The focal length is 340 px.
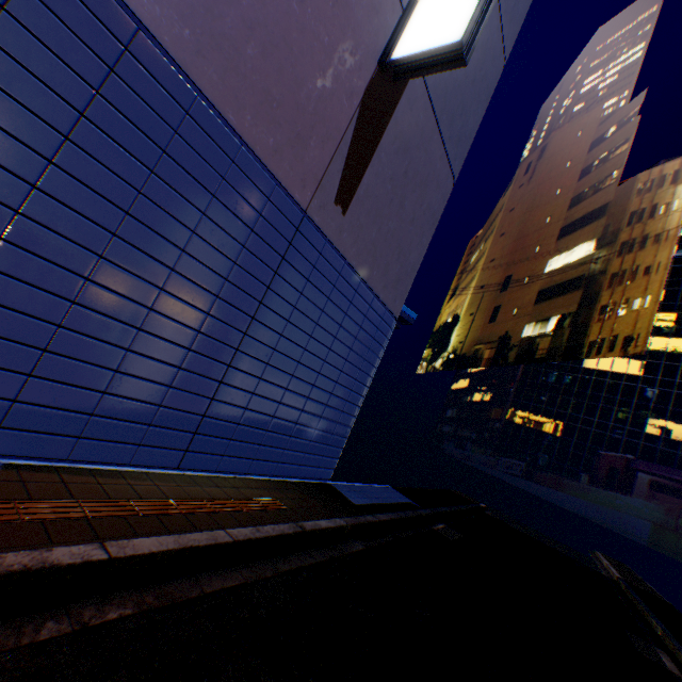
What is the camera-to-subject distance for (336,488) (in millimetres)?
8109

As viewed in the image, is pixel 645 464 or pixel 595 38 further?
pixel 645 464

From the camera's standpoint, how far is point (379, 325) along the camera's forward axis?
28.1 feet

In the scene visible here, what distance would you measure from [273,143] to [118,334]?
3379 millimetres

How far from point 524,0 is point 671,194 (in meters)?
17.4

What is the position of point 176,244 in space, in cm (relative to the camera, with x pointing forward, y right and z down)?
(423, -204, -120)

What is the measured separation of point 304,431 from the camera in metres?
7.20

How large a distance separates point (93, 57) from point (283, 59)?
8.31 ft

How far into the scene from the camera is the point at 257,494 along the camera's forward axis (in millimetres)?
5496

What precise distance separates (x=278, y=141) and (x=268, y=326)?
281 cm

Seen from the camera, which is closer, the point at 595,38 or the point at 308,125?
the point at 308,125

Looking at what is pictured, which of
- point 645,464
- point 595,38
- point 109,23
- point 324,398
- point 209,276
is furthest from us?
point 645,464

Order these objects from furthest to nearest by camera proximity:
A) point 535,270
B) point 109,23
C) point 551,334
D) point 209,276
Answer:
1. point 535,270
2. point 551,334
3. point 209,276
4. point 109,23

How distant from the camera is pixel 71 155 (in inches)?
129

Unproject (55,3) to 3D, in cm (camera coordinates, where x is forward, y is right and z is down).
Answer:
(296, -247, -292)

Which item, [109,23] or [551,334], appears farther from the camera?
[551,334]

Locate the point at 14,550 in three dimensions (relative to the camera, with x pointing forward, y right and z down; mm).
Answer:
(2422, -2320, 1487)

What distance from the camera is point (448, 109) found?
864cm

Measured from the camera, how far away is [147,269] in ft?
13.3

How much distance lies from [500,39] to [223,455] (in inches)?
526

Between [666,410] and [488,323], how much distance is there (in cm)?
7683

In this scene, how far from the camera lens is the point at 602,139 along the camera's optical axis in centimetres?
3072

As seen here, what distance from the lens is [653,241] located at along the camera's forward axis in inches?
801
